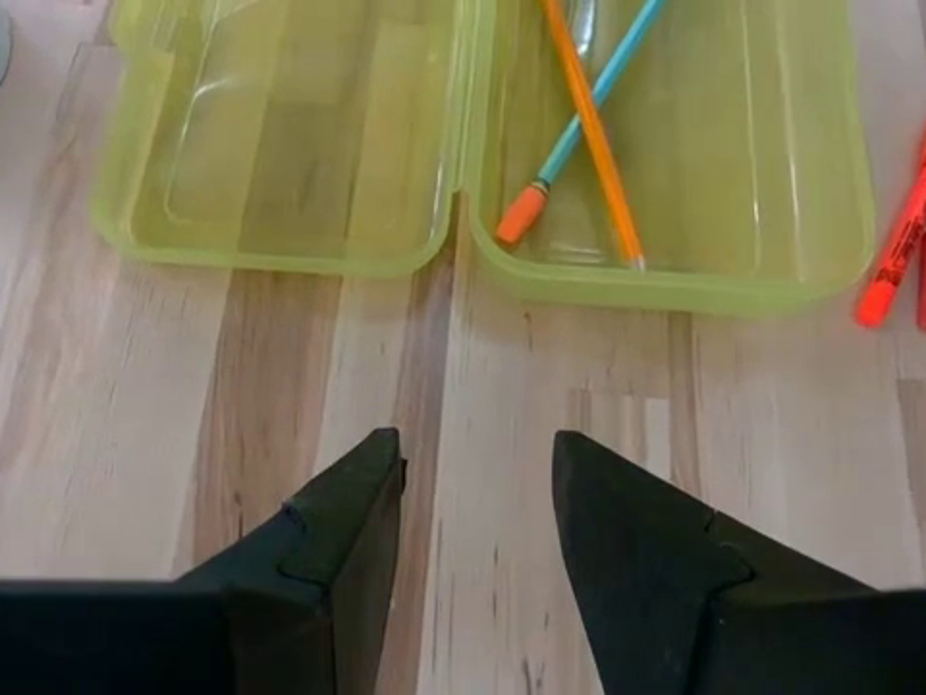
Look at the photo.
### Is the green-blue pencil at (622, 55) at a distance of less than 50 centimeters from the tips of the gripper fingers?
(A) No (B) Yes
B

